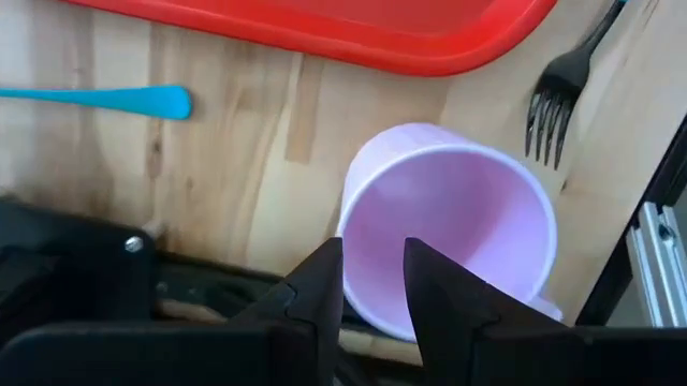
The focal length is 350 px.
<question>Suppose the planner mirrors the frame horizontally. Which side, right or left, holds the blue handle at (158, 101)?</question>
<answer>right</answer>
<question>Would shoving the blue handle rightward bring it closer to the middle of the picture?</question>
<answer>yes</answer>
